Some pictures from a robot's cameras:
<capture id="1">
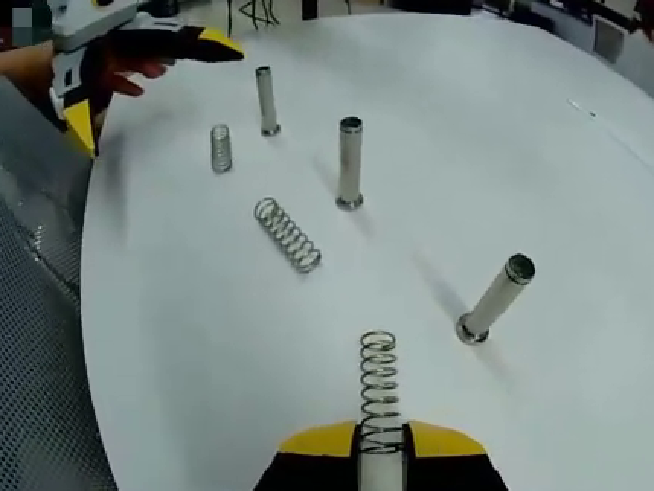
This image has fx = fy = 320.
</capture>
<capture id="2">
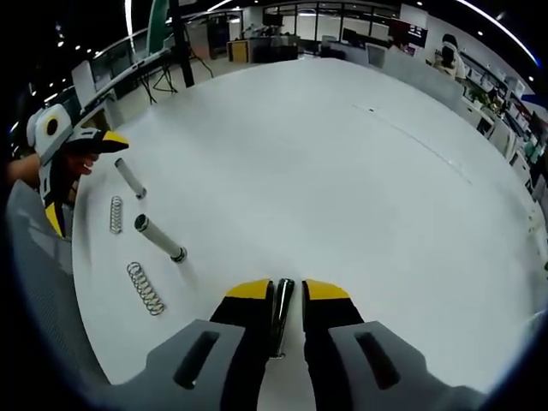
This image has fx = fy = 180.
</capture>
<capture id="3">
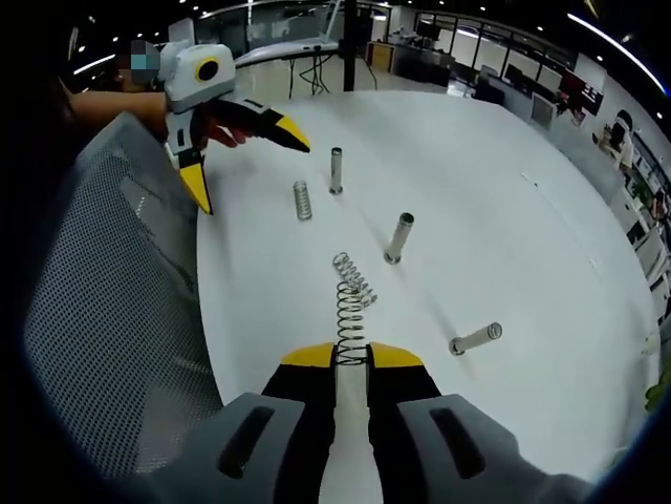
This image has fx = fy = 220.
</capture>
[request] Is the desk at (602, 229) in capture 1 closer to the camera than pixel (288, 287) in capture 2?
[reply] nope
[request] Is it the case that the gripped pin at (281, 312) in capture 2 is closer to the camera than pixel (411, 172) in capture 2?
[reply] yep
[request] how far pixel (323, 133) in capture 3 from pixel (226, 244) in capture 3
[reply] 10.2 inches
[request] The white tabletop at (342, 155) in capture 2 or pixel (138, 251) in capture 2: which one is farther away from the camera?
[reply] the white tabletop at (342, 155) in capture 2
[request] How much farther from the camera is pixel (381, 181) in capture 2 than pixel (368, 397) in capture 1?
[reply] 2.3 inches
